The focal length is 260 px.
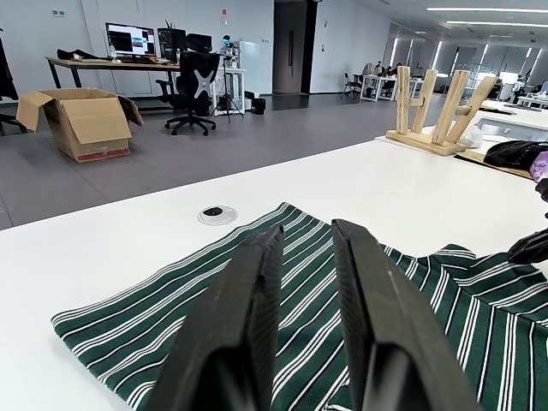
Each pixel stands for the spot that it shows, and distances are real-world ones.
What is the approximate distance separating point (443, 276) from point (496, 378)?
0.426ft

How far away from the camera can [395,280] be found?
0.062 metres

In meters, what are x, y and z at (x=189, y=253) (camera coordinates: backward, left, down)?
(-0.365, 0.132, 0.047)

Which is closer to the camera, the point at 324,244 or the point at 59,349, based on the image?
the point at 59,349

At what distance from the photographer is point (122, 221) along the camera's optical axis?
1.375 ft

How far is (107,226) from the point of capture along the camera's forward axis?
0.405 metres

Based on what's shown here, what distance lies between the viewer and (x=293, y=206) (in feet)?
1.589

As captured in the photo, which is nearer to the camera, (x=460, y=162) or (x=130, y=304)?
(x=130, y=304)

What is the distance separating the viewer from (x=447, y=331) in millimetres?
276

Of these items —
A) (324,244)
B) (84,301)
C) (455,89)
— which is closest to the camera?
(84,301)

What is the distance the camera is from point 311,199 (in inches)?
21.30

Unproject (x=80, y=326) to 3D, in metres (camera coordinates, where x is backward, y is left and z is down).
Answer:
(-0.248, 0.195, 0.102)

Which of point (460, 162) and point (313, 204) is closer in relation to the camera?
point (313, 204)

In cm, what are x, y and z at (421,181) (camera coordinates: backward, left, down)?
(-67.2, -35.8, -10.0)

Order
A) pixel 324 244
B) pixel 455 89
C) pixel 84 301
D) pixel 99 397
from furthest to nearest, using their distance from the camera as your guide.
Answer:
pixel 455 89 → pixel 324 244 → pixel 84 301 → pixel 99 397

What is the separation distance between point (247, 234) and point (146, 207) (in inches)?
7.72

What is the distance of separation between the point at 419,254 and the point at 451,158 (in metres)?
0.661

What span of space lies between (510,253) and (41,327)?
0.551 m

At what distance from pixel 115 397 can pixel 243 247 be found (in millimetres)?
222

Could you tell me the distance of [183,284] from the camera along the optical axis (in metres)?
0.306

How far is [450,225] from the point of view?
487 mm

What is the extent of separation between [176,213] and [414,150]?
0.838 m

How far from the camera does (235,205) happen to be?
1.623ft
